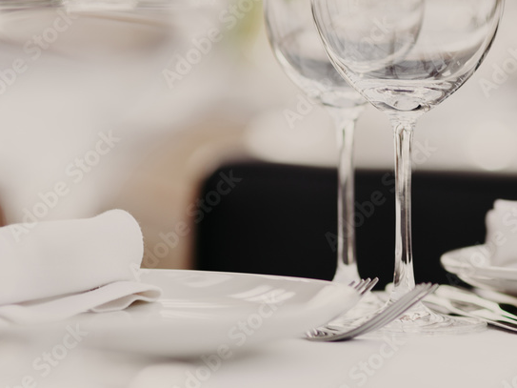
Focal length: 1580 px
Query: what is distance of the round white plate at pixel (208, 315) to the camera
Roughly is fine.
Result: 66 cm
